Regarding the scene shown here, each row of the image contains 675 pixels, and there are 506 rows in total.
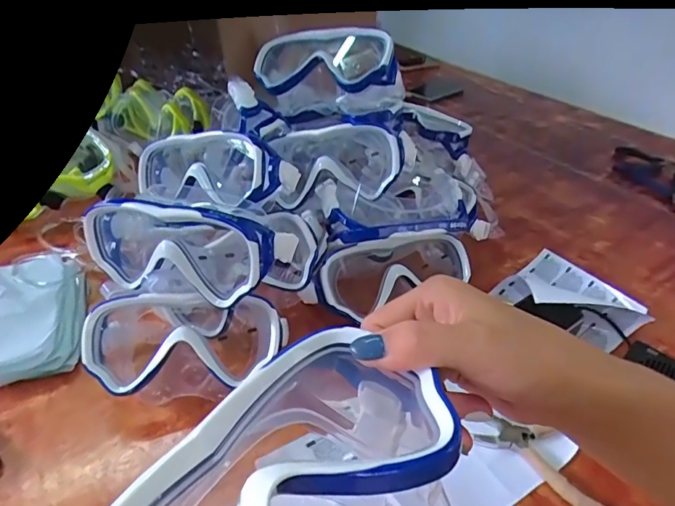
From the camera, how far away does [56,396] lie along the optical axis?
425 mm

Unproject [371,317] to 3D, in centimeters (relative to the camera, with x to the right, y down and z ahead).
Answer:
(1.7, 3.2, 23.3)

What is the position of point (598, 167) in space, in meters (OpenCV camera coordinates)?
(0.464, -0.152, 0.830)

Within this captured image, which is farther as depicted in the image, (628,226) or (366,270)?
(628,226)

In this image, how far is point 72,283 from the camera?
1.698ft

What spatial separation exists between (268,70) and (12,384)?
445mm

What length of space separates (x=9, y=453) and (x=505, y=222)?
639mm

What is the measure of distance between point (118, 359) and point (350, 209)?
0.28 meters

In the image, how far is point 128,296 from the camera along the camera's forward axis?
413 mm

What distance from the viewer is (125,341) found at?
17.98 inches

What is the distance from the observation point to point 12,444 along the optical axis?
385 mm

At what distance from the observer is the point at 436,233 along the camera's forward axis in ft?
1.67

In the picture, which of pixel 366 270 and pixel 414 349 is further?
pixel 366 270

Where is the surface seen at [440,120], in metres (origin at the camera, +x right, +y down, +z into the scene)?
(0.152, -0.195, 0.688)

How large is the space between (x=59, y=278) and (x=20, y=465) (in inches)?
8.26

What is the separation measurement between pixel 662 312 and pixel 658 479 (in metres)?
0.38

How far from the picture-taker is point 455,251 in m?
0.53

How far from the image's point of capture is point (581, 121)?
102.4 cm

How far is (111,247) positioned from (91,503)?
8.29 inches

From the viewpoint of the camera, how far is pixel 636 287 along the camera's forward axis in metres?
0.58

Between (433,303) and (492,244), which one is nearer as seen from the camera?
(433,303)

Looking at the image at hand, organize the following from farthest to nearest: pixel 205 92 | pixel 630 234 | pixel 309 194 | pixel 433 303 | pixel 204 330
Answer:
1. pixel 205 92
2. pixel 630 234
3. pixel 309 194
4. pixel 204 330
5. pixel 433 303

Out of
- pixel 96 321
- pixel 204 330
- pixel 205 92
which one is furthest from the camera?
pixel 205 92
